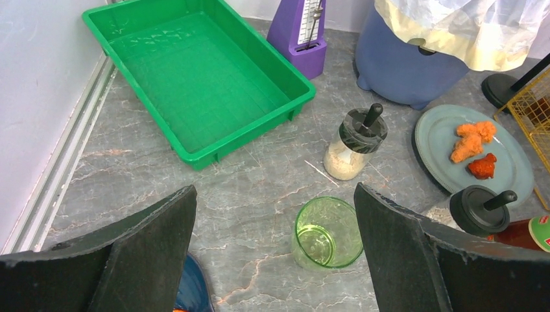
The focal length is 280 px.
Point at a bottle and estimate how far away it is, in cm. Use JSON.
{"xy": [354, 145], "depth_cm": 37.7}
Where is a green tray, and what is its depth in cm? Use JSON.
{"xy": [220, 89], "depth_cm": 51.6}
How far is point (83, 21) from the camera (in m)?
0.505
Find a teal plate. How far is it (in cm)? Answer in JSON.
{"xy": [436, 136], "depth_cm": 52.0}
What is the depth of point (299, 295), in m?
0.363
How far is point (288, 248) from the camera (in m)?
0.391
